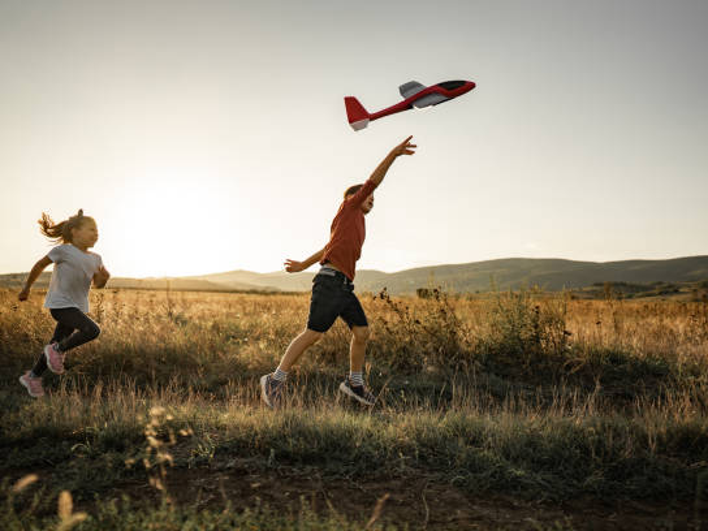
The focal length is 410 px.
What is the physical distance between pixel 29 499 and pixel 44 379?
4.07 meters

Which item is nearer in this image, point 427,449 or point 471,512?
point 471,512

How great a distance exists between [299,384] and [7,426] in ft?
10.2

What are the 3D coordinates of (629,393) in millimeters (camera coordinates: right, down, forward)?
(3653, 1703, 5460)

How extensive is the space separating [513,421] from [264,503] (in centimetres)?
209

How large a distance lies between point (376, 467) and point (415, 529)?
0.76m

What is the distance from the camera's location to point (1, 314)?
7.78 m

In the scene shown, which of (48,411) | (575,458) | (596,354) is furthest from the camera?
(596,354)

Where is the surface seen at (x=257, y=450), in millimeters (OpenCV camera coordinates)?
(-725, 1389, 3096)

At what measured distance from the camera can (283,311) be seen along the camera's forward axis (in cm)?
1089

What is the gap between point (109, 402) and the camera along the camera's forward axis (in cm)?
385

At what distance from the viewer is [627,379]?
590 cm

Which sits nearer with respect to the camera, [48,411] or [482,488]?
[482,488]

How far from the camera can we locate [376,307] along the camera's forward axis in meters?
9.00

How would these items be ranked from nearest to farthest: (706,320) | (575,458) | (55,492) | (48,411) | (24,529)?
(24,529)
(55,492)
(575,458)
(48,411)
(706,320)

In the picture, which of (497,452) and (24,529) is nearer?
(24,529)

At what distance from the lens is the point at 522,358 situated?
630cm

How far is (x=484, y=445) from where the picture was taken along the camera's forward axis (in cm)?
302

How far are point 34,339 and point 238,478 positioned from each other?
6.23 metres

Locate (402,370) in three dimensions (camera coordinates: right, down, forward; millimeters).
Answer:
(740, 1590, 6256)

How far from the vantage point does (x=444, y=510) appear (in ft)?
7.75

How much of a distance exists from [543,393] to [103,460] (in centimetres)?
499

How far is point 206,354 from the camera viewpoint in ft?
21.8
